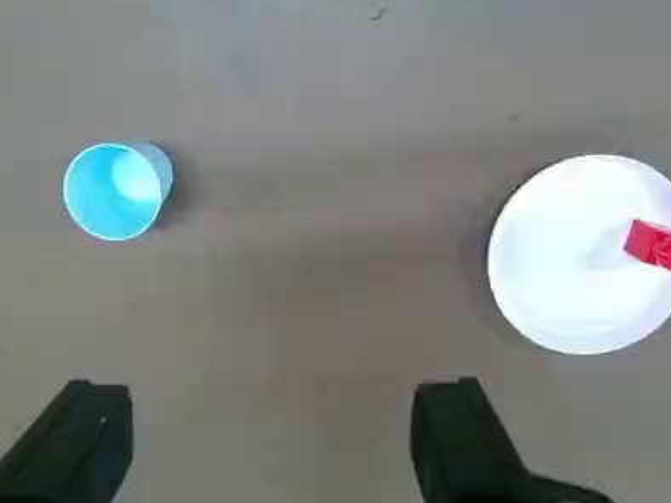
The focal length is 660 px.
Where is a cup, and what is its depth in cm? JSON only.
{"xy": [118, 190], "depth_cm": 56.5}
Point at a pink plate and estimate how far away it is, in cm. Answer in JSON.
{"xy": [571, 263], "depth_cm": 58.4}
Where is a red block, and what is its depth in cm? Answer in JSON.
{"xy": [656, 248], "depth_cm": 56.9}
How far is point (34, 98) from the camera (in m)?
0.573
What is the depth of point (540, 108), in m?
0.568
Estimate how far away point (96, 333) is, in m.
0.618
